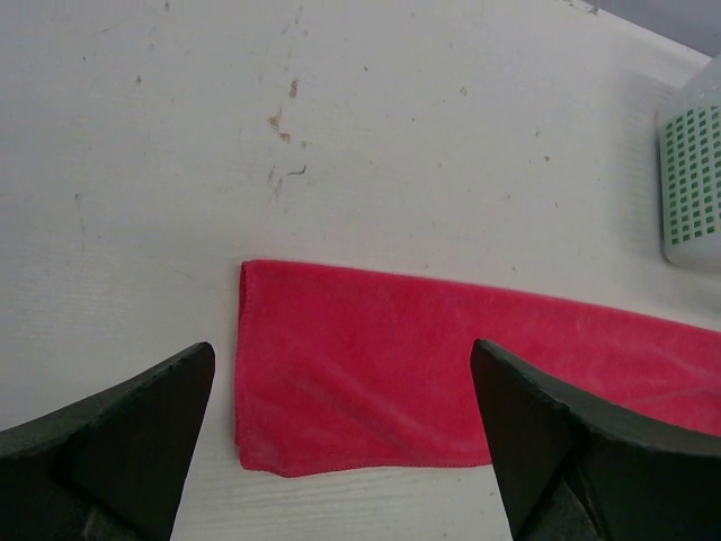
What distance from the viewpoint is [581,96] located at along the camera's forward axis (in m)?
0.467

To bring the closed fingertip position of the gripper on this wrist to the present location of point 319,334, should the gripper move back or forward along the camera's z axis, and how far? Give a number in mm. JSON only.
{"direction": "forward", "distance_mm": 159}

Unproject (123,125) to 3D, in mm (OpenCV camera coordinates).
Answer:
(-160, -97, 284)

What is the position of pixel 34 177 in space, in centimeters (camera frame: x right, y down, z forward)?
(-20.0, -5.8, 26.0)

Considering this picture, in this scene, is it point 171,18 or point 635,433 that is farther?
point 171,18

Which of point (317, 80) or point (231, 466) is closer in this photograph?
point (231, 466)

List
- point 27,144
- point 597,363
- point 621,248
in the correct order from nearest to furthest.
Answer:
point 27,144 < point 597,363 < point 621,248

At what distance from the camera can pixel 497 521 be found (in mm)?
345

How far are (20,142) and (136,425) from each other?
0.833 ft

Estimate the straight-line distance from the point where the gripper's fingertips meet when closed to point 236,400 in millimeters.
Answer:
161

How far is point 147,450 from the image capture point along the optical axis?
0.100m

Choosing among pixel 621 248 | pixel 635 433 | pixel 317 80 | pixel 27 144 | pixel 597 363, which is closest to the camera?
pixel 635 433

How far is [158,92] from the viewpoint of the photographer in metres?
0.296

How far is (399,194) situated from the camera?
1.173ft

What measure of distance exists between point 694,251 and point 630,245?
57mm

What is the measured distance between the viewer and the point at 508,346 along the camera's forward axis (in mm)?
371

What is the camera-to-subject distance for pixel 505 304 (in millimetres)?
376

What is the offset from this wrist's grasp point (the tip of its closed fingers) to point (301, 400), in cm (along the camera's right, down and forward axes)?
(-3.6, 6.0, 14.5)

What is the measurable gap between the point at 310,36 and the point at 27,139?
0.212 meters

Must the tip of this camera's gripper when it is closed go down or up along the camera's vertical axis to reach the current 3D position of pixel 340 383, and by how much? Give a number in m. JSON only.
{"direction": "down", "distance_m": 0.052}

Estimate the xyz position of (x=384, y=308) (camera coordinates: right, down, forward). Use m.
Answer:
(0.013, 0.025, 0.330)

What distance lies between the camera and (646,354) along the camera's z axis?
0.435 m

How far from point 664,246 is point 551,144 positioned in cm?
17.9

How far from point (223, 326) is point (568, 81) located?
0.427 m

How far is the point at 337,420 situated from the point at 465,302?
0.141m

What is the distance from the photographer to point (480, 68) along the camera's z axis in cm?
41.6

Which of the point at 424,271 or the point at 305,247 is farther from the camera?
the point at 424,271
